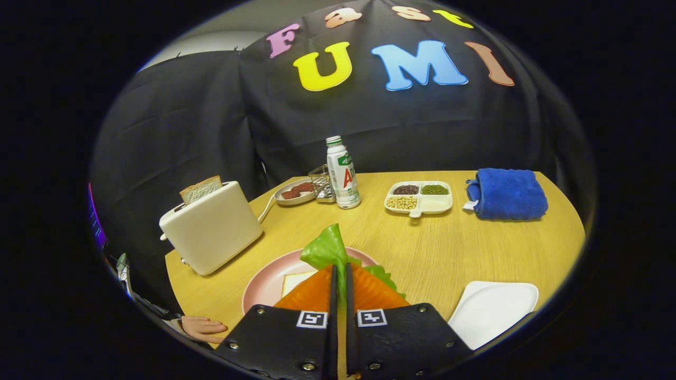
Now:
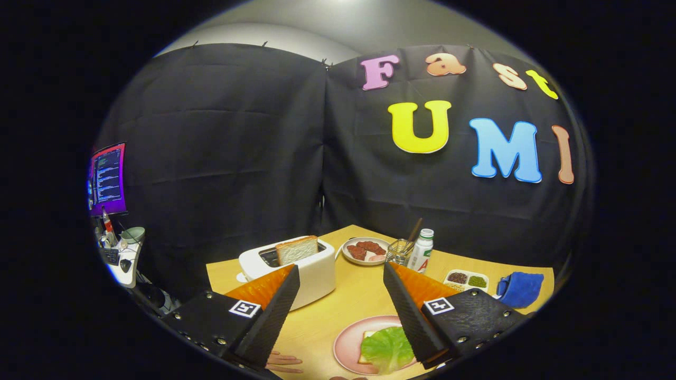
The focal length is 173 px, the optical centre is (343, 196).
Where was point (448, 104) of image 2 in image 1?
[346, 43]
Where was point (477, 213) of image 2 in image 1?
[409, 126]
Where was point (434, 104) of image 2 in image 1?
[333, 47]
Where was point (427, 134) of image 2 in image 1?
[332, 71]
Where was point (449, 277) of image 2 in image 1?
[393, 191]
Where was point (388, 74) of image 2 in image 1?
[291, 39]
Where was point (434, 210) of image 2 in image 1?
[362, 133]
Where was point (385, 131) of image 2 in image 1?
[294, 82]
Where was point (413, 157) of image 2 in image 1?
[326, 95]
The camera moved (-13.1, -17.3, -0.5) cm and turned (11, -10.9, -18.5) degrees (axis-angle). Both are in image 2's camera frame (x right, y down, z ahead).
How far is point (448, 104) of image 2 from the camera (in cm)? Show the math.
Same point in image 1: (346, 43)
Lens distortion: too large to triangulate
Depth ~ 60.9 cm
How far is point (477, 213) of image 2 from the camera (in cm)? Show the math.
Same point in image 1: (409, 126)
Lens distortion: too large to triangulate
Depth ~ 58.1 cm
